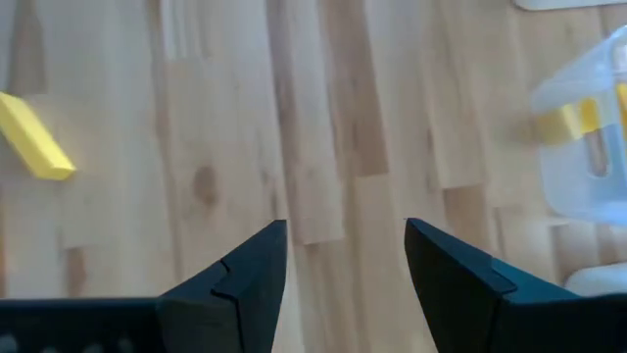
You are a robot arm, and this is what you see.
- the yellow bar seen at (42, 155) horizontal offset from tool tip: 21.3 centimetres to the left.
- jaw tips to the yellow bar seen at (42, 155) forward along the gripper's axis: 12.4 centimetres.
